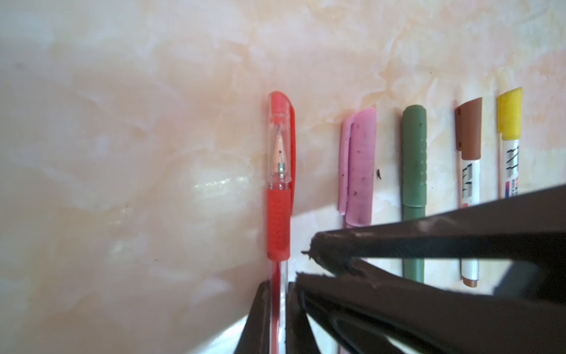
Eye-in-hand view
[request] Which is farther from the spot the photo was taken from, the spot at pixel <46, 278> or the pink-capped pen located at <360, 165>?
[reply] The pink-capped pen located at <360, 165> is further away.
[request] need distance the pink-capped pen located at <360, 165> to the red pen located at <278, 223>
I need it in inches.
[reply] About 2.0 in apart.
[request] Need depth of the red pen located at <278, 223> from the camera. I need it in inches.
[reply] The red pen located at <278, 223> sits about 3.6 in away.
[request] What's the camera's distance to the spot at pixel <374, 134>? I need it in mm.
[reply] About 110 mm.
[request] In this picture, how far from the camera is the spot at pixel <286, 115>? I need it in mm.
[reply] 93 mm, roughly.
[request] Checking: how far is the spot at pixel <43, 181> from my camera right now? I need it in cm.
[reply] Close to 6.2 cm.
